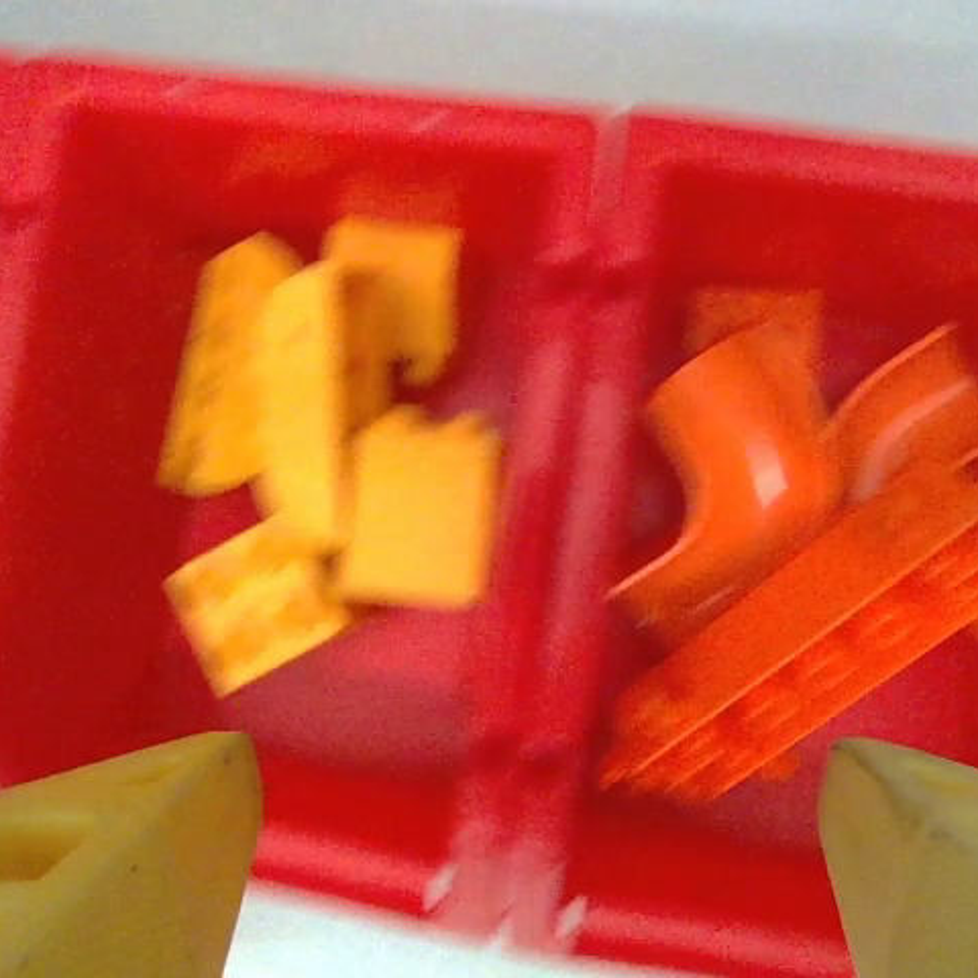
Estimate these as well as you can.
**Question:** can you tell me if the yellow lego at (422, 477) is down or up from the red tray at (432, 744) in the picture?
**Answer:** up

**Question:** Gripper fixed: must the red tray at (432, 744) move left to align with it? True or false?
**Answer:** false

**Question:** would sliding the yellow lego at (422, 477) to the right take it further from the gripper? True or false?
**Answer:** false

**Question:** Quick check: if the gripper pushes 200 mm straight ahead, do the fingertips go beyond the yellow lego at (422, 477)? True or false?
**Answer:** true

